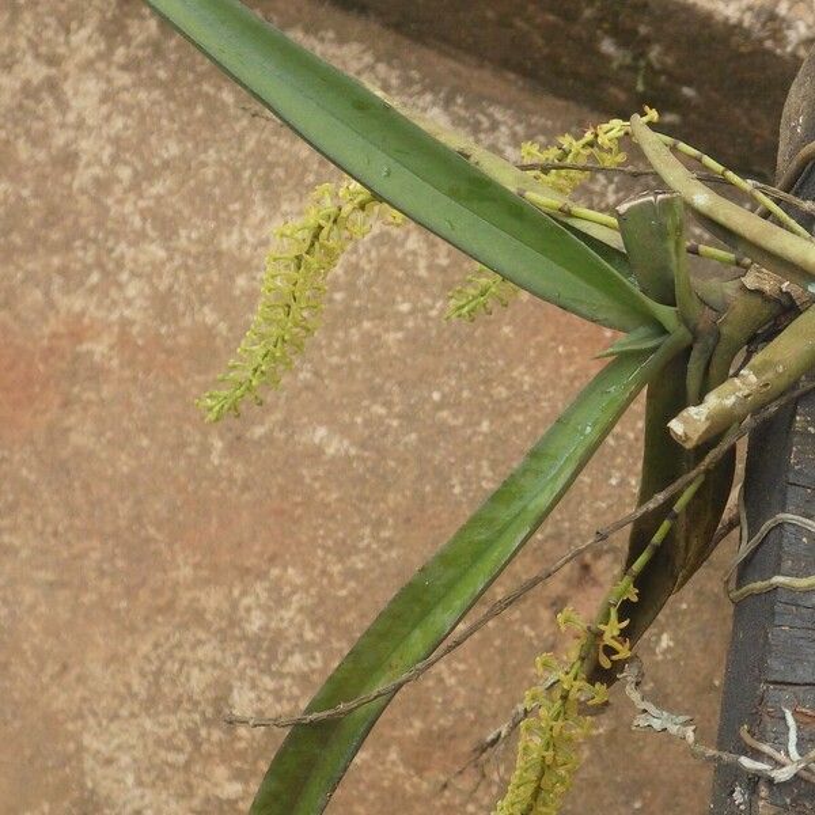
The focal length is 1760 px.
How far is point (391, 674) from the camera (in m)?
0.63
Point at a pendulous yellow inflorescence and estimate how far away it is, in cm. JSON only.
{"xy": [295, 290], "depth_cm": 66.7}
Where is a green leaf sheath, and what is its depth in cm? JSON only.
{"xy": [685, 524], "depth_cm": 66.9}
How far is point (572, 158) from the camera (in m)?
0.69
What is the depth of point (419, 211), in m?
0.61
